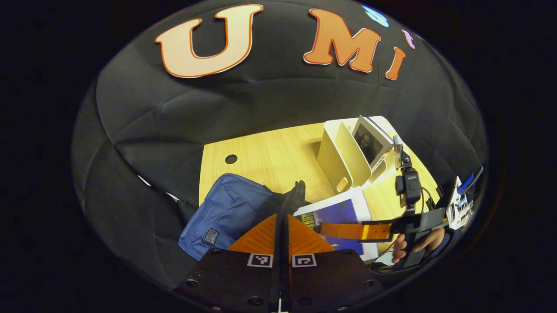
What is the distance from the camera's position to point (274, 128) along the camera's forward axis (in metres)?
0.688

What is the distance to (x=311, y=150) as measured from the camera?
615 mm

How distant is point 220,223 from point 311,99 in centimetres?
61.8

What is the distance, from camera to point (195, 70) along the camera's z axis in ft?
0.943

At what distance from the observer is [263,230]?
104 millimetres

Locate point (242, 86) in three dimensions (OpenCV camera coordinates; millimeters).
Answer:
(-123, -284, 411)

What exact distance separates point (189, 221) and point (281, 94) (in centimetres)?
58.6

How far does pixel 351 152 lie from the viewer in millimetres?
459

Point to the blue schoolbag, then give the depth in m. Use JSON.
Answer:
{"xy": [226, 208], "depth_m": 0.334}

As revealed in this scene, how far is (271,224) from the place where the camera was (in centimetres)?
11.6

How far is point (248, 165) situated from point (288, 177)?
17.6 cm

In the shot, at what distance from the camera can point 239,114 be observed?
536 mm

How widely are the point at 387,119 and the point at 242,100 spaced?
105.5cm

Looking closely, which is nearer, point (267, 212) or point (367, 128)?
point (267, 212)

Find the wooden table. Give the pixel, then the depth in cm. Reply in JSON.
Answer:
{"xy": [270, 156], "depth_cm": 59.8}

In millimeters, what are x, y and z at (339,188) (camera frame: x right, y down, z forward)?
(215, 119, 445)

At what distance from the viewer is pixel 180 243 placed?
0.235 metres

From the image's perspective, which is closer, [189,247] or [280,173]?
[189,247]

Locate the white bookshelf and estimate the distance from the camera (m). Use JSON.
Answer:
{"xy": [341, 158], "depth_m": 0.395}

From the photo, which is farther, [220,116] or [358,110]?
[358,110]
